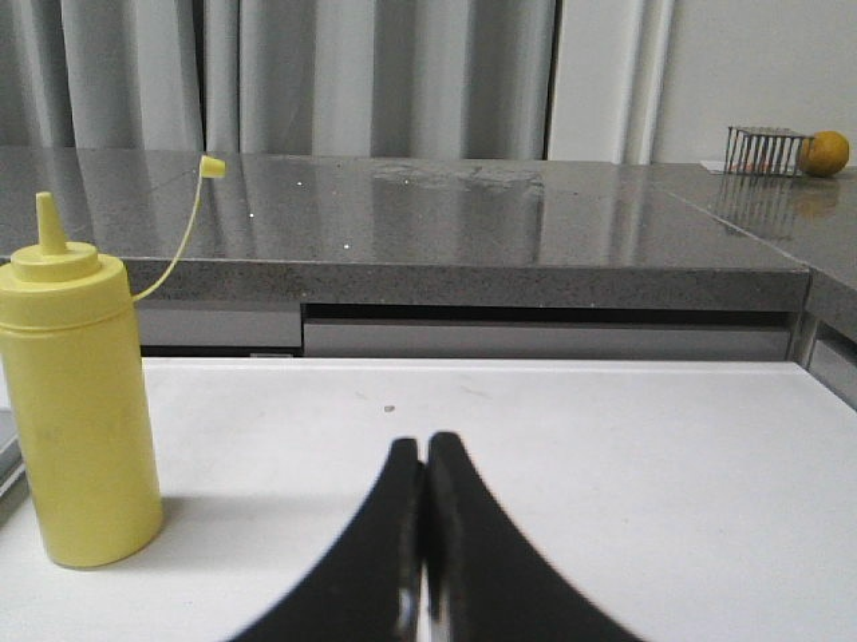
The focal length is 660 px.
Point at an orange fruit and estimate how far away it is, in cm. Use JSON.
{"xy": [828, 153], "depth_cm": 101.7}
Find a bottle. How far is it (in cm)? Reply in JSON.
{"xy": [79, 400], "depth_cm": 32.6}
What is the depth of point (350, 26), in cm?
109.8
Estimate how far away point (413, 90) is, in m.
1.18
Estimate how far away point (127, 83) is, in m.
1.14
